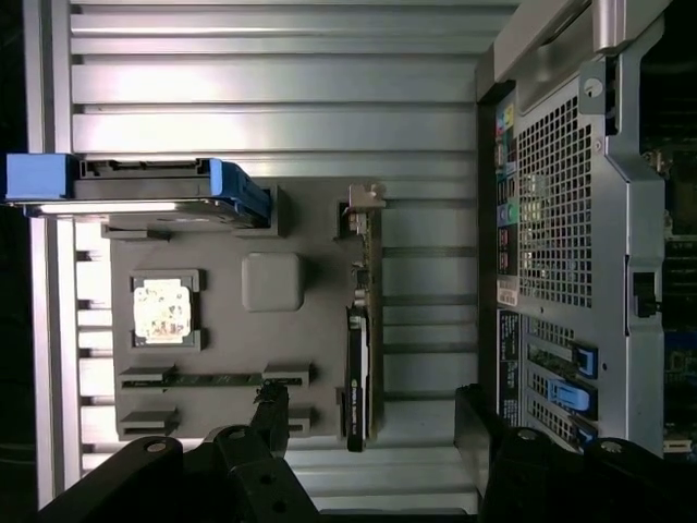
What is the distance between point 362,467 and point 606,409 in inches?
8.50

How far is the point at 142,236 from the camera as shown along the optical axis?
30.7cm

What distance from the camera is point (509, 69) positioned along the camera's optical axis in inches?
10.93

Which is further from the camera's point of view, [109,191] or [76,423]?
[76,423]

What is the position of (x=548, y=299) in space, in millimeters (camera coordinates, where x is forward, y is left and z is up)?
(259, -122, -20)

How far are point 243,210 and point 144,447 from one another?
153 mm

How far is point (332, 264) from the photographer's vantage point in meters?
0.348

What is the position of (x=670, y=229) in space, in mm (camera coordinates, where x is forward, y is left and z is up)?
(334, -254, 29)

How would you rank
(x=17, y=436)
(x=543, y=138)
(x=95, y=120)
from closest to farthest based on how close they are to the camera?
1. (x=543, y=138)
2. (x=95, y=120)
3. (x=17, y=436)

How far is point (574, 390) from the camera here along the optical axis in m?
0.220

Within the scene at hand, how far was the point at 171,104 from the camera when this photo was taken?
1.145 feet

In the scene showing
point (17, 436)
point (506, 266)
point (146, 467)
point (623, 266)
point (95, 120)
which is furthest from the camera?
point (17, 436)

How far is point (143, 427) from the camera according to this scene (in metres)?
0.324

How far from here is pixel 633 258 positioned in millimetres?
185

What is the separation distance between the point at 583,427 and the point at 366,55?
1.001ft

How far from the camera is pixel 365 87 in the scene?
13.73 inches

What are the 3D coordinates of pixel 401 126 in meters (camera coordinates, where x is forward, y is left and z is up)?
(0.350, -0.044, 0.114)

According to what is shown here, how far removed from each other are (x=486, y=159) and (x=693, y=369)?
0.775 feet

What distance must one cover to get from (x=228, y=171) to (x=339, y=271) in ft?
0.563

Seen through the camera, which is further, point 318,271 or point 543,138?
point 318,271

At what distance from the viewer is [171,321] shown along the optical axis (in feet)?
1.081

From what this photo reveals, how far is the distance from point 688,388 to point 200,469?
39.3 centimetres
